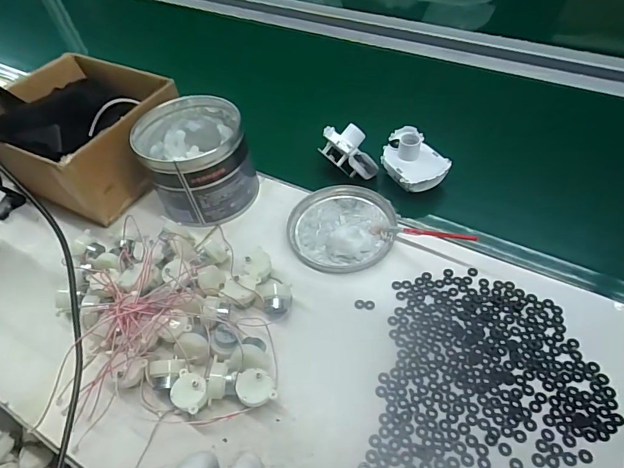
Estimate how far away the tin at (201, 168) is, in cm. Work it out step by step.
Opposite edges: (170, 100), (230, 220)
True size: about 16.9 cm
Size in pixels = sqrt((230 - 170)^2 + (220 - 100)^2) = 134 px
Focal length: about 400 px
Distance from the camera = focal length * true size / size in pixels = 400 * 16.9 / 134 = 50.4 cm
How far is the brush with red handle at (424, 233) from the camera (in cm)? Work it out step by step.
Opposite edges: (370, 228), (478, 237)
True size: about 12.1 cm
Size in pixels = sqrt((478 - 370)^2 + (237 - 228)^2) = 108 px
Distance from the camera = focal length * true size / size in pixels = 400 * 12.1 / 108 = 44.8 cm
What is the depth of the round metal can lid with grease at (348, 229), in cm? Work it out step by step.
Opposite edges: (287, 225), (397, 225)
True size: about 13.5 cm
Size in pixels = 397 - 287 = 110 px
Distance from the camera = focal length * true size / size in pixels = 400 * 13.5 / 110 = 49.1 cm
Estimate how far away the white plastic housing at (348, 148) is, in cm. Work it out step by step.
Opposite edges: (324, 127), (377, 173)
True size: about 9.3 cm
Size in pixels = sqrt((377 - 324)^2 + (173 - 127)^2) = 70 px
Distance from the camera = focal length * true size / size in pixels = 400 * 9.3 / 70 = 53.1 cm
